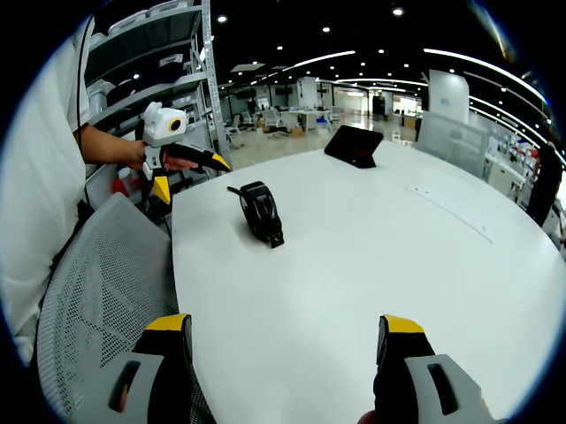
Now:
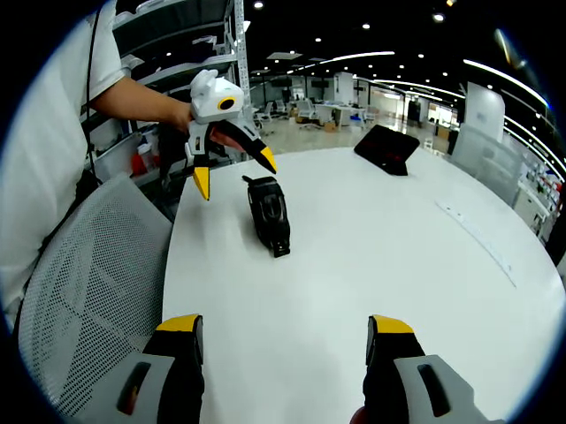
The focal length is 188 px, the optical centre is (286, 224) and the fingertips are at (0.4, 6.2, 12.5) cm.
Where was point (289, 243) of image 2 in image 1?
[282, 234]
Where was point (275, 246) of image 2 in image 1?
[271, 238]
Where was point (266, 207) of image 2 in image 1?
[260, 205]
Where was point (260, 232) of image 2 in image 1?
[255, 229]
